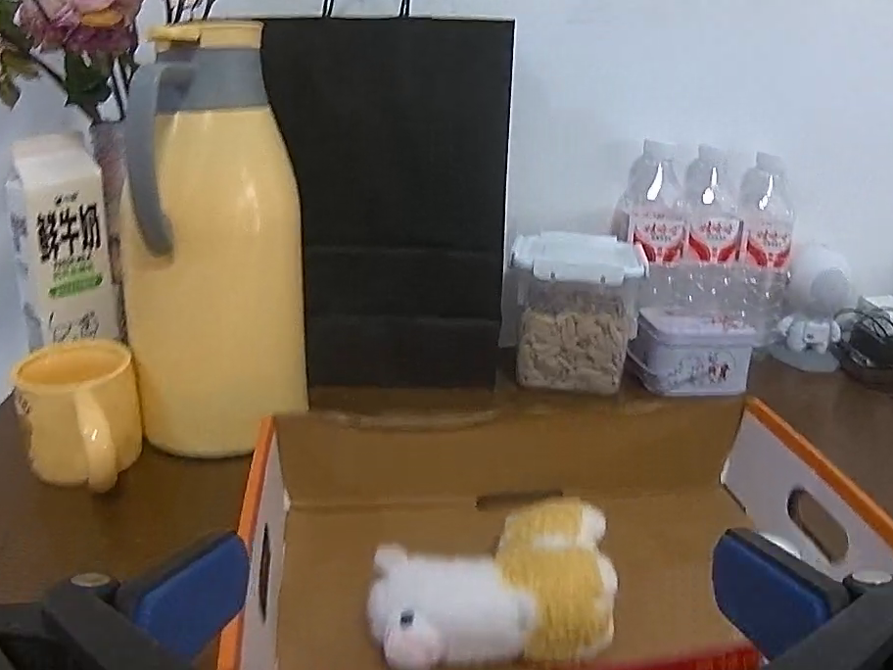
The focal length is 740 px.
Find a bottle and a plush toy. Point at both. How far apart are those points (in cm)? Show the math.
Bottle: pixel (767, 206), depth ≈ 72.3 cm
Plush toy: pixel (538, 599), depth ≈ 31.8 cm
Difference across the image ≈ 38.4 cm
Depth difference = 72.3 - 31.8 = 40.5 cm
Straight-line distance = √(difference across the image² + depth difference²) = √(38.4² + 40.5²) = 55.8 cm
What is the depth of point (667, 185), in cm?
71.7
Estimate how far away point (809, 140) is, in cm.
73.0
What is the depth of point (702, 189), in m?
0.722
